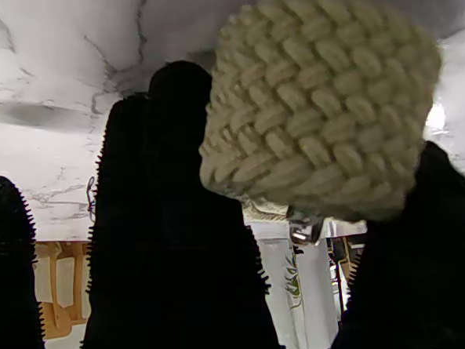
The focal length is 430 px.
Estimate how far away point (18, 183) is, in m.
0.209
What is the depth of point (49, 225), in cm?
36.0
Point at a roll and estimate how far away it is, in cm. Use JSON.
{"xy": [318, 103], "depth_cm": 7.2}
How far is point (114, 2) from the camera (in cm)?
8.0
